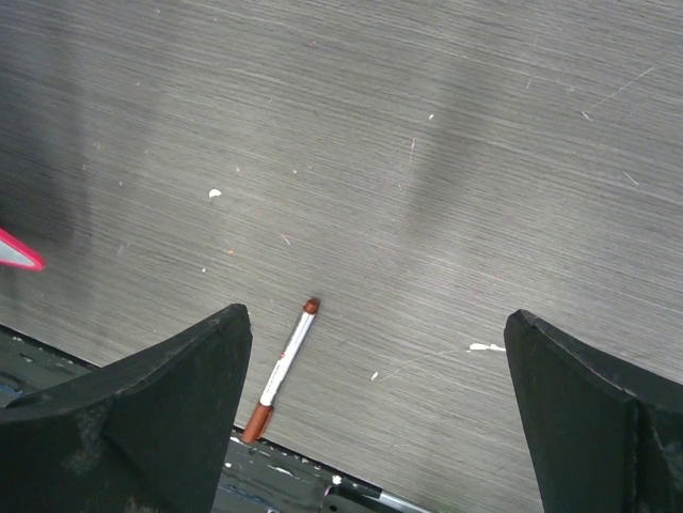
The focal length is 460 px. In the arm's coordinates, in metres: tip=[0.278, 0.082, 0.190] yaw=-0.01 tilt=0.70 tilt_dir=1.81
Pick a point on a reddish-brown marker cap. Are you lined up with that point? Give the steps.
Reddish-brown marker cap: pixel (257, 422)
Going straight down, the gripper lands at: (433, 238)
Offset right in the image: about -0.142 m
Offset up in the image: about -0.157 m
Image right, in the arm's axes = (cos(yaw), sin(yaw)) = (cos(-0.01), sin(-0.01)) = (1.000, -0.010)
Image up, in the arm's axes = (-sin(yaw), cos(yaw)) = (0.010, 1.000)
Move = offset right * image right + offset up * image up = -0.142 * (1.000, -0.010) + (-0.157) * (0.010, 1.000) = (-0.144, -0.156) m
Goal = tip + move = (0.278, 0.082) + (-0.144, -0.156) = (0.134, -0.074) m
Length of the move = sqrt((-0.144)^2 + (-0.156)^2) = 0.212 m
Lined up (within 0.02 m)? 0.212 >= 0.02, so no
